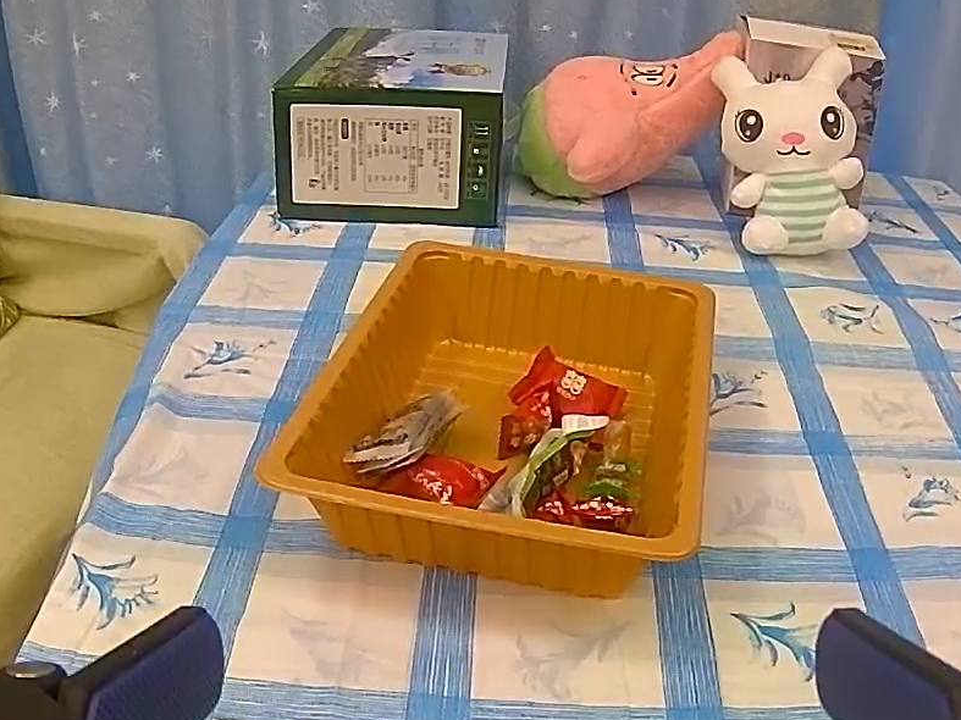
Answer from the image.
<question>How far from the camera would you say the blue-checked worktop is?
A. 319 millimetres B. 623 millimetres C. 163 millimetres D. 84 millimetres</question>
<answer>B. 623 millimetres</answer>
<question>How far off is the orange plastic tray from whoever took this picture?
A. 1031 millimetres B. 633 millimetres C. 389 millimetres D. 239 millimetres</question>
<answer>B. 633 millimetres</answer>
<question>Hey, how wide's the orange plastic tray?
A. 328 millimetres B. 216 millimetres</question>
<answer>B. 216 millimetres</answer>
